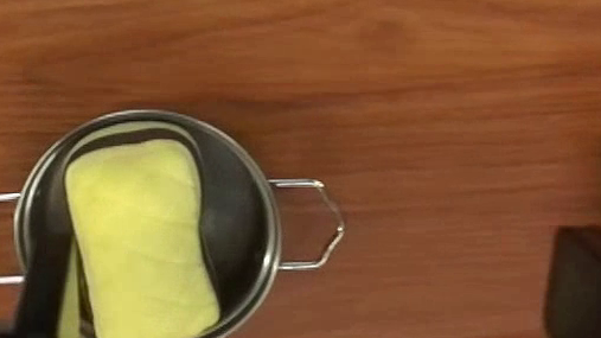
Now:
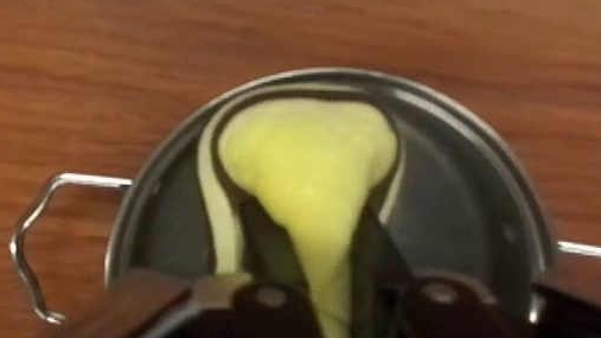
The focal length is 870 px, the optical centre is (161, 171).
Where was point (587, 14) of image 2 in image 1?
[322, 52]
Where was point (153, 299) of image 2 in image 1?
on the gripper
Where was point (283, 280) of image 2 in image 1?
on the gripper
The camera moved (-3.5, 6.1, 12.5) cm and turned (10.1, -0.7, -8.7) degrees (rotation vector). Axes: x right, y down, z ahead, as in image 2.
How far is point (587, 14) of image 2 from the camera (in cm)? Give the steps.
Same point in image 1: (322, 52)
Lens distortion: small
Without the rotation = (322, 52) rotated by (-10.1, 0.7, 8.7) degrees = (336, 232)
Disparity in x = 336 - 587 = -251 px
Pixels from centre = 336 - 161 = 175 px
Depth = (focal length * move right - pixels from centre * move ahead) / disparity = (870 * (-3.5) - 175 * 12.5) / (-251) = (-3045 - 2187.5) / (-251) = -5232.5 / (-251) = 20.8 cm
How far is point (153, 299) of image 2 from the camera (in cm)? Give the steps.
Same point in image 1: it moves with the camera, so can't triangulate
Depth ≈ 12.3 cm
